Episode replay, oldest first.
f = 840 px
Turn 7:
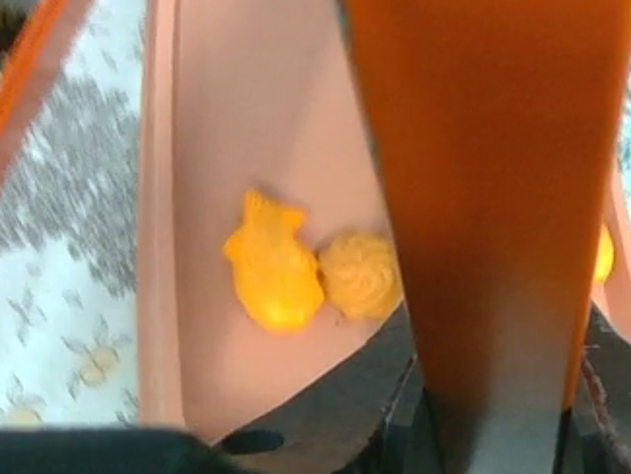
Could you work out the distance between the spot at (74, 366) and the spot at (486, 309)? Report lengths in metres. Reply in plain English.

Estimated: 0.31 meters.

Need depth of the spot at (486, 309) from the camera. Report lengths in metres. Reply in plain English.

I'd estimate 0.08 meters.

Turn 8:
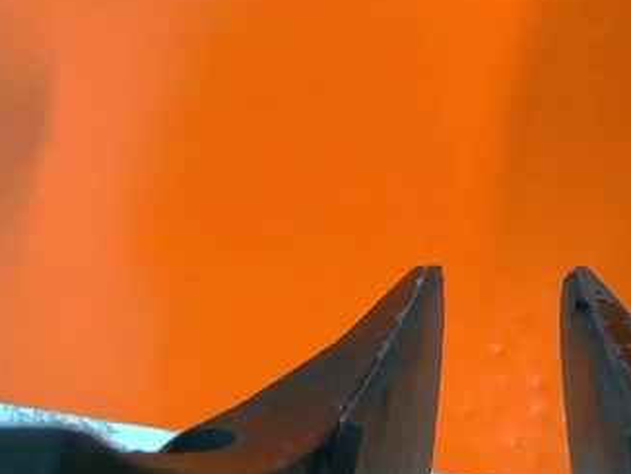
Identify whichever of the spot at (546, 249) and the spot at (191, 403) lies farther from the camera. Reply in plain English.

The spot at (191, 403) is the farther one.

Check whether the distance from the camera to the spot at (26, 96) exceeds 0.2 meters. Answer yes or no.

Yes

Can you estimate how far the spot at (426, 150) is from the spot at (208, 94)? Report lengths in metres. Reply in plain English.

Around 0.08 meters.

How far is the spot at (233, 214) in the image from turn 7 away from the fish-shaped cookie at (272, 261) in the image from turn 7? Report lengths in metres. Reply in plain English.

Looks like 0.04 meters.

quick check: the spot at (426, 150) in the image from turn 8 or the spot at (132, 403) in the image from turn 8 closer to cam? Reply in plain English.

The spot at (426, 150) in the image from turn 8, by the look of it.

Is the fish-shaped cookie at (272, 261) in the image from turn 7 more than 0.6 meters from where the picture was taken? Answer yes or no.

No

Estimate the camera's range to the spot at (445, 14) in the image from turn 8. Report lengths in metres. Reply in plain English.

The spot at (445, 14) in the image from turn 8 sits about 0.26 meters away.

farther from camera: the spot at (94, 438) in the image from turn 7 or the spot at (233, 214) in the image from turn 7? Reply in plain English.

The spot at (233, 214) in the image from turn 7, I'd say.

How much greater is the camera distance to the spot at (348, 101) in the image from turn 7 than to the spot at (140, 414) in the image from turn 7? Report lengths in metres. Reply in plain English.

I'd say 0.07 meters.

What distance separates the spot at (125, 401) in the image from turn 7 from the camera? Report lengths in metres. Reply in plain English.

The spot at (125, 401) in the image from turn 7 sits about 0.36 meters away.

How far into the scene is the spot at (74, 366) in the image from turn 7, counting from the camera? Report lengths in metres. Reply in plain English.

The spot at (74, 366) in the image from turn 7 sits about 0.36 meters away.

